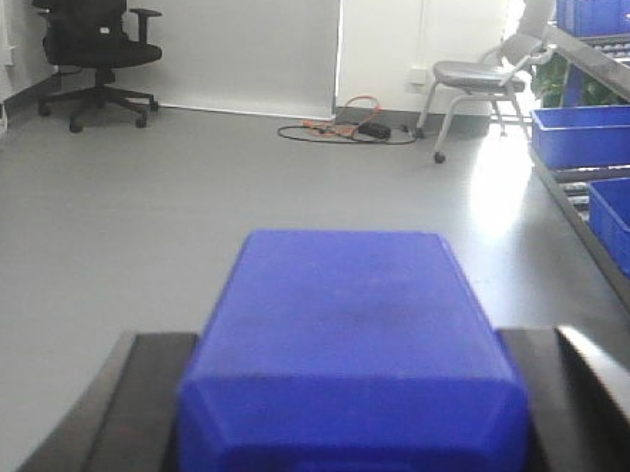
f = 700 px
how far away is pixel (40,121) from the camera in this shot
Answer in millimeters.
Around 3858 millimeters.
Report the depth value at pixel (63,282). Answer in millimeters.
The camera is 2249 millimeters from pixel (63,282).
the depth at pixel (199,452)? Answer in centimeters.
Somewhere near 7.6 centimeters.
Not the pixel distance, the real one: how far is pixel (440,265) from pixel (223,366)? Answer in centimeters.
Close to 4.0 centimeters.
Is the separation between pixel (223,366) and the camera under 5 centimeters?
Nope.
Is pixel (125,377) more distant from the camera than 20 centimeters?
Nope.
